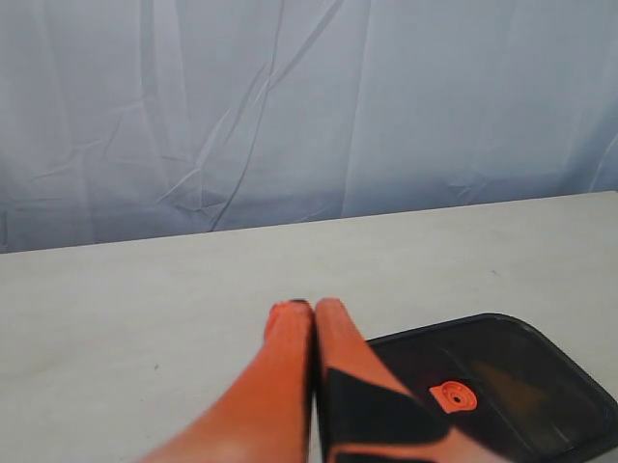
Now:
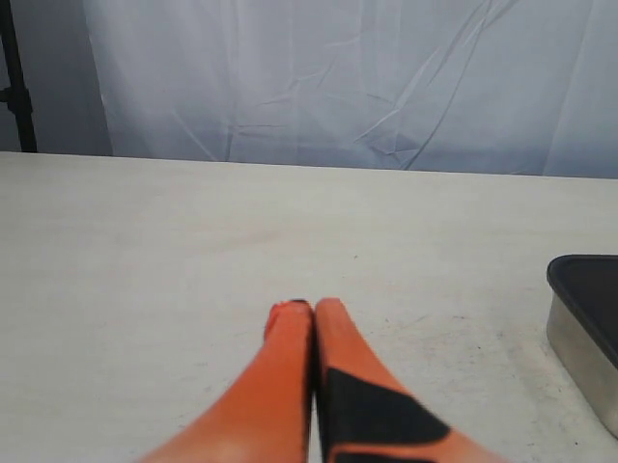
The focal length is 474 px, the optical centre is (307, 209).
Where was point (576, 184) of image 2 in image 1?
[368, 224]
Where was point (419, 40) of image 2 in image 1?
[208, 101]
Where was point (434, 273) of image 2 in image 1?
[237, 370]
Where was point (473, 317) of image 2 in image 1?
hidden
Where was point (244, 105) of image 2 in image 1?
[15, 180]
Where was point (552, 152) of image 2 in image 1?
[348, 191]
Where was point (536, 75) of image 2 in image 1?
[323, 127]
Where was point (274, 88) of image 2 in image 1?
[50, 159]
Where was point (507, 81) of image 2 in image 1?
[299, 134]
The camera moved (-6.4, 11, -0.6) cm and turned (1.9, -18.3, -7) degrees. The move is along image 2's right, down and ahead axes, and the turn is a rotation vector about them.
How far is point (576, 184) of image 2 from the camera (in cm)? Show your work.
In image 1: (368, 224)
Lens distortion: small
Corrected for the turn = (368, 224) rotated by (-1.9, 18.3, 7) degrees = (531, 260)
Shift in y = 260 − 184 = 76 px
Pixels from centre = 260 − 209 = 51 px
Depth = (focal length × move down − pixels from centre × move ahead) ÷ shift = (474 × 11 − 51 × (-0.6)) ÷ 76 = (5214 − (-30.6)) ÷ 76 = 5244.6 ÷ 76 = 69.0 cm
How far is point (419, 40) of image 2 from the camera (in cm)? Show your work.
In image 1: (208, 101)
Lens distortion: small
Corrected for the turn = (208, 101) rotated by (-1.9, 18.3, 7) degrees = (374, 117)
Shift in y = 117 − 40 = 77 px
Pixels from centre = 117 − 209 = -92 px
Depth = (focal length × move down − pixels from centre × move ahead) ÷ shift = (474 × 11 − (-92) × (-0.6)) ÷ 77 = (5214 − 55.2) ÷ 77 = 5158.8 ÷ 77 = 67.0 cm
